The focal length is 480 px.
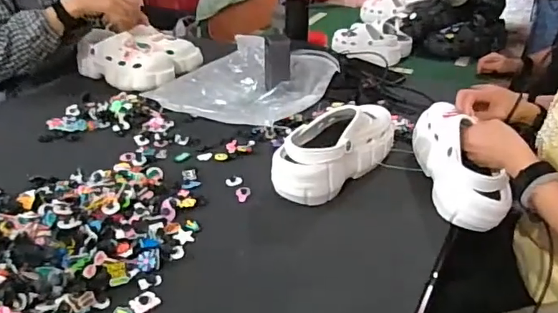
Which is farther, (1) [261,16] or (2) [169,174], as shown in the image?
(1) [261,16]

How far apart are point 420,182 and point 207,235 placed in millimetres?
364

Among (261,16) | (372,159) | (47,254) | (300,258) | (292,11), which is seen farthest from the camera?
(261,16)

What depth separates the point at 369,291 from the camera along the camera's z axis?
1.993 feet

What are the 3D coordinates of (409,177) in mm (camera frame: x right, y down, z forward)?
(222, 35, 815)

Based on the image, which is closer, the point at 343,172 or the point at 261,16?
the point at 343,172

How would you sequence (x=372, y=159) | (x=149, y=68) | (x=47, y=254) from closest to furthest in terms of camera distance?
(x=47, y=254) < (x=372, y=159) < (x=149, y=68)

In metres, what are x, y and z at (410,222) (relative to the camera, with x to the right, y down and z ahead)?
(0.199, 0.099, 0.721)

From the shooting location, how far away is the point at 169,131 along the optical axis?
0.98 metres

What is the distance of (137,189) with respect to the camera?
0.76 metres

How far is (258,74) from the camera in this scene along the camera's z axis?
1239 mm

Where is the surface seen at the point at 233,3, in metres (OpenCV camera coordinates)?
(-0.228, -0.780, 2.494)

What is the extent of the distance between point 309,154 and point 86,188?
0.34 m

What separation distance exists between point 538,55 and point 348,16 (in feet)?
3.34

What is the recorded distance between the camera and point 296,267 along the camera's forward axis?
2.085 feet

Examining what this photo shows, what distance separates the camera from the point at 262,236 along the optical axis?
68.3 cm

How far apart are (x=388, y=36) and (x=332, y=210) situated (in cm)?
113.0

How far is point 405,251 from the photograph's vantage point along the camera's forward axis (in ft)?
2.20

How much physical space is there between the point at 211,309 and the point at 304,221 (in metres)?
0.21

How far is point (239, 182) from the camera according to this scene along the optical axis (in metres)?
0.81

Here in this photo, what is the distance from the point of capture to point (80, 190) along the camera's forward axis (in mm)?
718

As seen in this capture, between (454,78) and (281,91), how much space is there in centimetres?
100.4

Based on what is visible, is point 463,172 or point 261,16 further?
point 261,16
